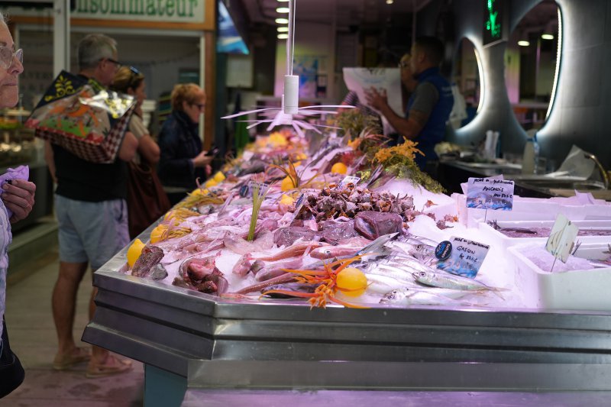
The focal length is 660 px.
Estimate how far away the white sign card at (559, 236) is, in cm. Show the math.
Endpoints: (570, 220), (555, 258)
Real span ≈ 10.4 cm
Span in pixels = sqrt((570 - 555)^2 + (258 - 220)^2) = 41 px
Distance from the camera = focal length * real span / span in pixels = 660 * 10.4 / 41 = 167.4 cm
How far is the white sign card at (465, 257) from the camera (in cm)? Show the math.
Endpoints: (435, 249), (482, 263)
Real span ≈ 13.8 cm
Span in pixels = sqrt((482 - 435)^2 + (263 - 249)^2) = 49 px
Distance from the camera = focal length * real span / span in pixels = 660 * 13.8 / 49 = 185.9 cm
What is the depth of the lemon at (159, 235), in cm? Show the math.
Endpoints: (161, 224), (154, 243)
Real span ≈ 7.5 cm
Span in pixels = sqrt((161 - 154)^2 + (243 - 224)^2) = 20 px
Distance from the camera = focal length * real span / span in pixels = 660 * 7.5 / 20 = 247.5 cm
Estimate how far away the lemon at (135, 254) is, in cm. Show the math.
Endpoints: (142, 241), (127, 265)
Real span ≈ 8.8 cm
Span in pixels = sqrt((142 - 127)^2 + (265 - 241)^2) = 28 px
Distance from the camera = focal length * real span / span in pixels = 660 * 8.8 / 28 = 207.4 cm
